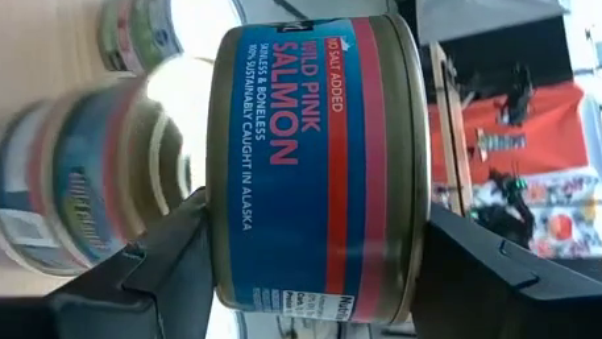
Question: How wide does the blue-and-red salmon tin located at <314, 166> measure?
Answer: 0.045m

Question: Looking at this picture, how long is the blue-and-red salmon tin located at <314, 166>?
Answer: 0.069m

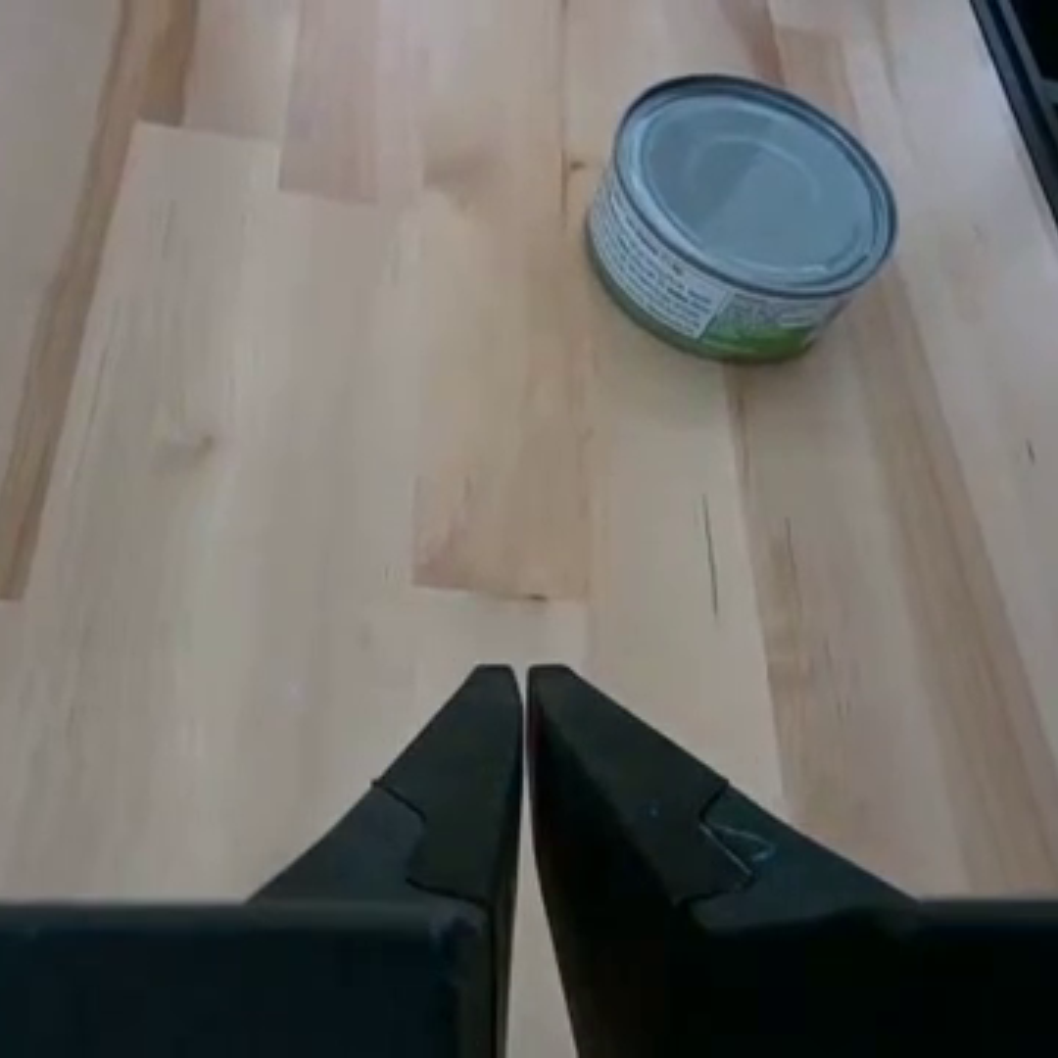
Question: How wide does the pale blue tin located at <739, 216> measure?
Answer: 0.079m

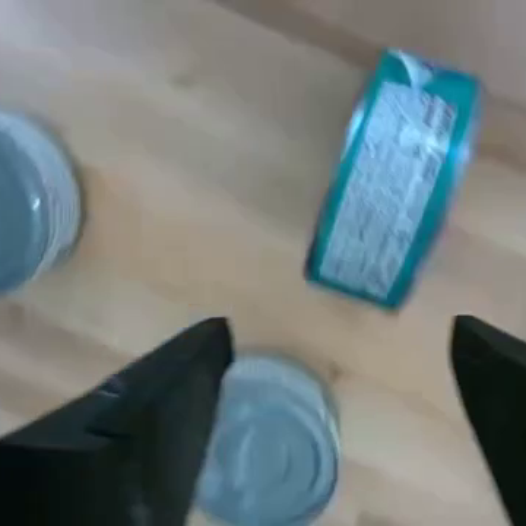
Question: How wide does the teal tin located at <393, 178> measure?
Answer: 0.031m

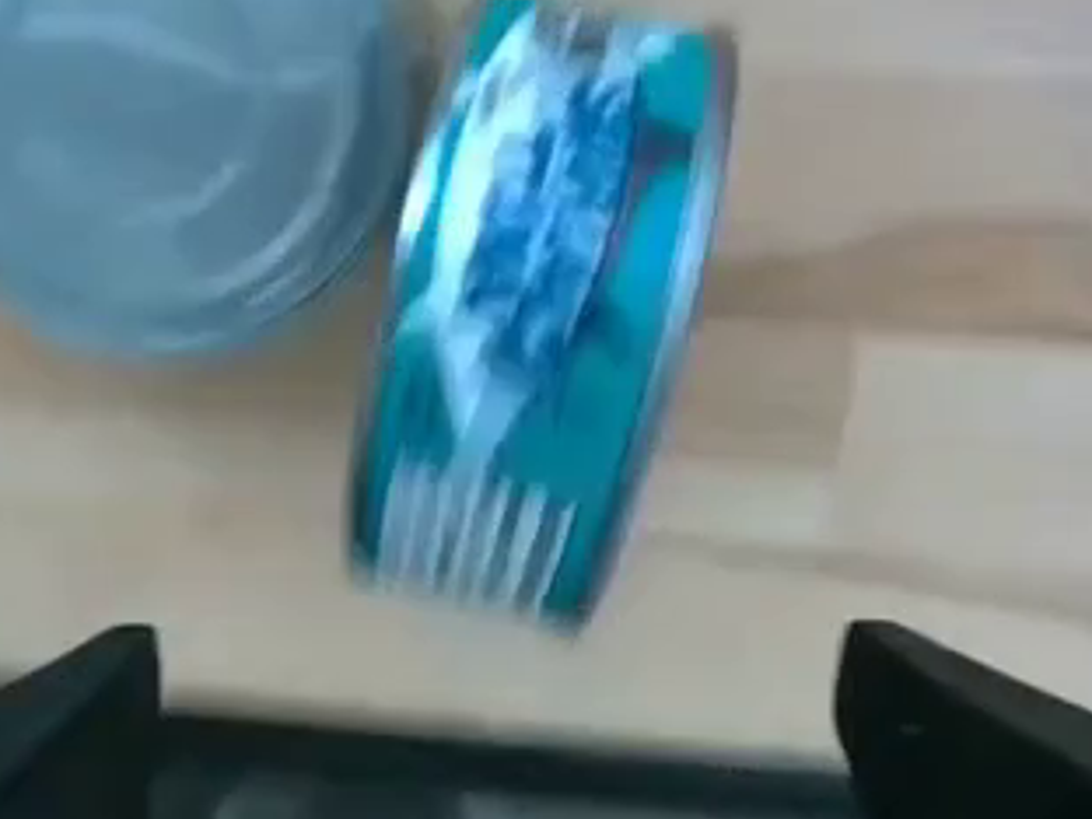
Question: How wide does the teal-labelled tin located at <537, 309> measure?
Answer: 0.032m

